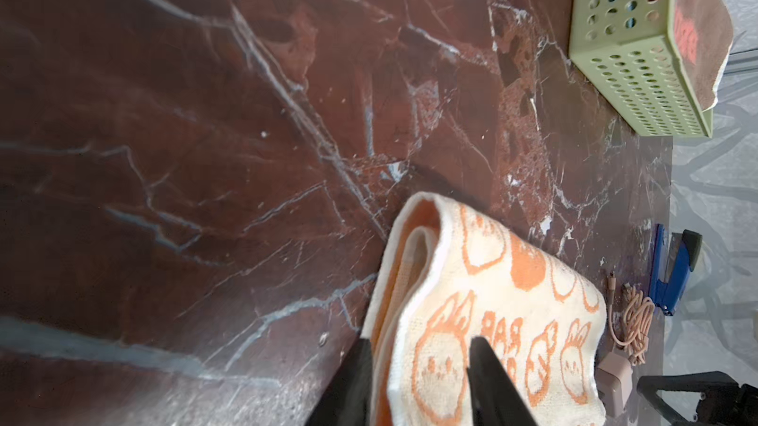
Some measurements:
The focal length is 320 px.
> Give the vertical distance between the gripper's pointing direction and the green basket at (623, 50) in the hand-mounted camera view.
5.4cm up
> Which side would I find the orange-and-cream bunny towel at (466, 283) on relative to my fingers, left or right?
right
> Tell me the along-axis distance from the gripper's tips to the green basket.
22.9cm
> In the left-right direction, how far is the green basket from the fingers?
17.9cm to the right
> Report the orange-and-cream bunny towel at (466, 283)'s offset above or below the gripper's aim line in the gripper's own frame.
3.5cm down
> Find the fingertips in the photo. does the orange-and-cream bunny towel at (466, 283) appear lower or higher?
higher
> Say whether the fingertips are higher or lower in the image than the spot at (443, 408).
higher
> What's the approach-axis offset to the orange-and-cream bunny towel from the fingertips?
6.4cm
